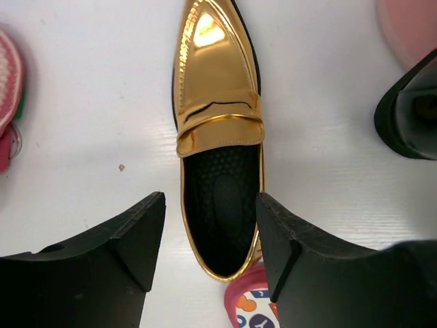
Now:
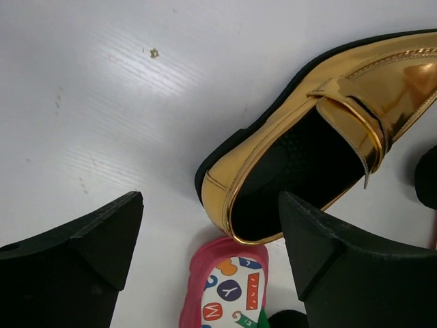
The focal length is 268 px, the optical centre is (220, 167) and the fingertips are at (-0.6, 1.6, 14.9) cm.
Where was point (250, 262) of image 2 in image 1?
[262, 291]
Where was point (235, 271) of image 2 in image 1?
[255, 305]
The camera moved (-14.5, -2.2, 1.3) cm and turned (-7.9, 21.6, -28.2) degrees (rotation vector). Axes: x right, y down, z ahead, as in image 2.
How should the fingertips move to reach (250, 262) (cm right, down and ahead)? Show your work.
Match in image 1: (262, 291)
Lens distortion: small
Without the rotation = (262, 291) rotated by (7.9, -21.6, 28.2) degrees = (109, 235)
Shift in x = 109 - 250 = -141 px
Pixels from centre = 109 - 220 = -111 px
Depth = (focal length * move right - pixels from centre * move ahead) / shift = (268 * (-14.5) - (-111) * 1.3) / (-141) = (-3886 - (-144.3)) / (-141) = -3741.7 / (-141) = 26.5 cm
Right of the camera = (x - centre x) * depth / focal length = (250 - 220) * 26.5 / 268 = 3.0 cm
Down from the camera = (y - centre y) * depth / focal length = (262 - 167) * 26.5 / 268 = 9.4 cm
Offset = (right, down, depth) - fingertips = (3.0, 9.4, 26.5) - (-0.6, 1.6, 14.9) = (3.6, 7.8, 11.6) cm
Between the fingers? no
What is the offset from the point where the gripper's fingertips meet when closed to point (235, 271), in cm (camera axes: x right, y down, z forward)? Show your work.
Match in image 1: (255, 305)
Lens distortion: small
Without the rotation = (255, 305) rotated by (7.9, -21.6, 28.2) degrees = (95, 245)
Shift in x = 95 - 235 = -140 px
Pixels from centre = 95 - 220 = -125 px
Depth = (focal length * move right - pixels from centre * move ahead) / shift = (268 * (-14.5) - (-125) * 1.3) / (-140) = (-3886 - (-162.5)) / (-140) = -3723.5 / (-140) = 26.6 cm
Right of the camera = (x - centre x) * depth / focal length = (235 - 220) * 26.6 / 268 = 1.5 cm
Down from the camera = (y - centre y) * depth / focal length = (271 - 167) * 26.6 / 268 = 10.3 cm
Offset = (right, down, depth) - fingertips = (1.5, 10.3, 26.6) - (-0.6, 1.6, 14.9) = (2.1, 8.7, 11.7) cm
Between the fingers? no
